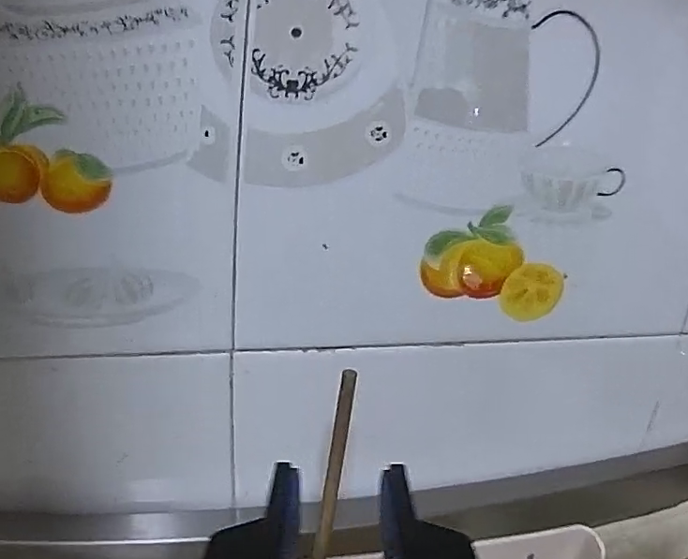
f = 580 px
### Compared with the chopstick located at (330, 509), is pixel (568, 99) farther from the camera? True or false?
true

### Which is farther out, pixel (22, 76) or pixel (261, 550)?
pixel (22, 76)

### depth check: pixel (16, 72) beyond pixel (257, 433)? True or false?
false

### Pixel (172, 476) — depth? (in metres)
0.318

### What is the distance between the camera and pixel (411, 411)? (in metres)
0.346

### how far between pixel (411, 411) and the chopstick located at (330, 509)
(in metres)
0.103

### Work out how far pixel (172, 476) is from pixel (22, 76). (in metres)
0.236

